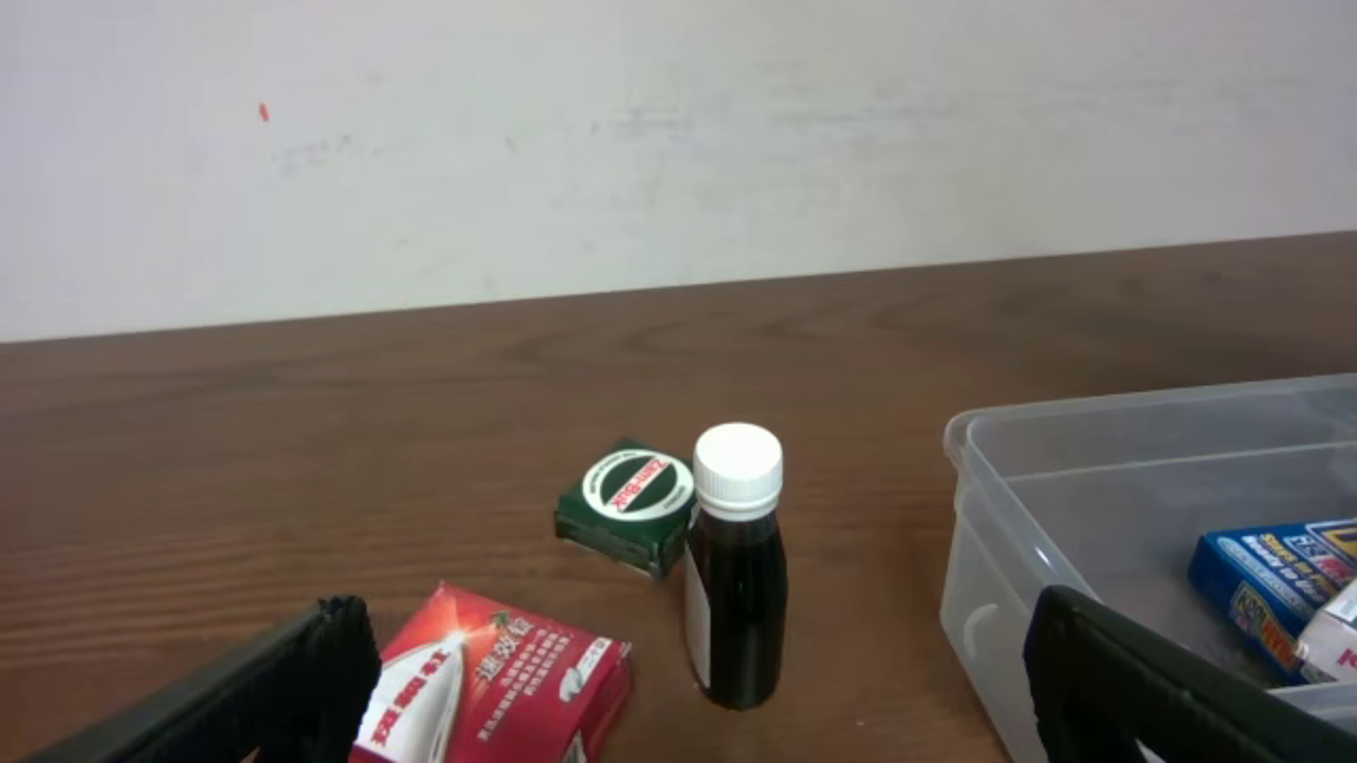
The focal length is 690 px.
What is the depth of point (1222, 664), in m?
0.273
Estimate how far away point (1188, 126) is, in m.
0.612
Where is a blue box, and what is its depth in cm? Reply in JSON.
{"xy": [1269, 571], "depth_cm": 27.3}
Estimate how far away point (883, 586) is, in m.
0.322
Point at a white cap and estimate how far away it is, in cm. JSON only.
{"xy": [736, 458], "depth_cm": 22.5}
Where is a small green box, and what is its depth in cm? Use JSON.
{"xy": [624, 509], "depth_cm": 33.5}
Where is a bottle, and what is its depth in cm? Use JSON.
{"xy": [732, 560], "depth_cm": 23.5}
